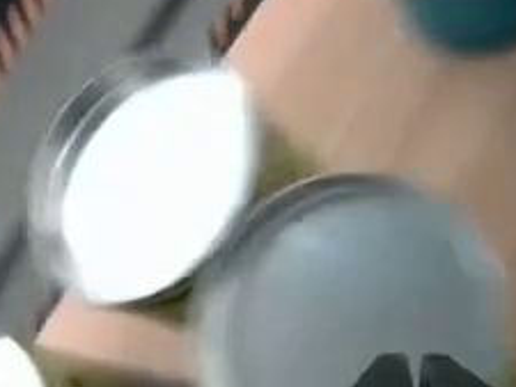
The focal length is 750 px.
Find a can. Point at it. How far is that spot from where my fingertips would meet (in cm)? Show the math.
Where the fingertips would meet: pixel (415, 386), depth ≈ 11.0 cm
Can: pixel (163, 156), depth ≈ 18.8 cm
Forward = object depth - fingertip depth = 18.8 - 11.0 = 7.8 cm
Right of the fingertips ≈ -5.6 cm
Down from the fingertips ≈ -4.4 cm
Straight-line distance = sqrt(forward^2 + right^2 + down^2) = sqrt(7.8^2 + (-5.6)^2 + (-4.4)^2) = 10.6 cm
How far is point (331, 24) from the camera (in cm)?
29.7
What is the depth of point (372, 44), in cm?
28.7
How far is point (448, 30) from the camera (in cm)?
25.2
